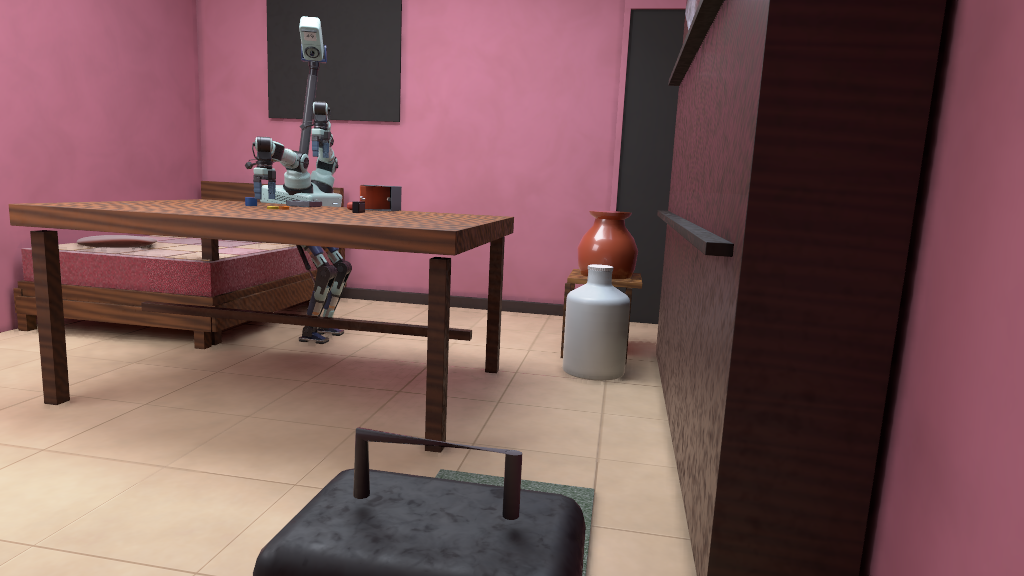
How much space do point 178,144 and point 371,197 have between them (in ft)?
8.338

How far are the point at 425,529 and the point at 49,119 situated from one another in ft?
12.783

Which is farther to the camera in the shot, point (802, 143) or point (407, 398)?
point (407, 398)

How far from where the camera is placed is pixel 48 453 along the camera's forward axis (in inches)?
79.75

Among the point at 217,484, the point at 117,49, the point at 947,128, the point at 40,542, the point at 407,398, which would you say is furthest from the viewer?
the point at 117,49

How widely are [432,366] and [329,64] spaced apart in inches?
130.36

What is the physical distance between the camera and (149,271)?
3.300 meters

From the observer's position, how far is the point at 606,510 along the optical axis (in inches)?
72.12

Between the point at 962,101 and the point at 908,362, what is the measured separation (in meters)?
0.494

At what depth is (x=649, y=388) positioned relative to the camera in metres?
2.980

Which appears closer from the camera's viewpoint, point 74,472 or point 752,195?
point 752,195

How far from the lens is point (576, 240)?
14.739ft

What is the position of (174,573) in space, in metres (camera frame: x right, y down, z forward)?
(-0.792, 0.670, 1.455)

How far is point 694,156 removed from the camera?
91.62 inches

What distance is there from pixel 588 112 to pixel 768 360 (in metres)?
3.341

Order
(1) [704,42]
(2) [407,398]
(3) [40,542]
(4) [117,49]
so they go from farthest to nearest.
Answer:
(4) [117,49] > (2) [407,398] > (1) [704,42] > (3) [40,542]

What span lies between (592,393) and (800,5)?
6.500 feet

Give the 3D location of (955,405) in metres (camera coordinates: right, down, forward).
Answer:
(0.749, 0.198, 1.047)

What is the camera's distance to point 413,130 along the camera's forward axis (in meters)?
4.581

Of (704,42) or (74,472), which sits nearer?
(74,472)

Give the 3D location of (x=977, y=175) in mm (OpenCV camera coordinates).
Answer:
(775, -187, 1033)

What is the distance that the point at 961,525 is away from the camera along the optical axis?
1.003 m

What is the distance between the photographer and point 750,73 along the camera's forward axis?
132.9 centimetres
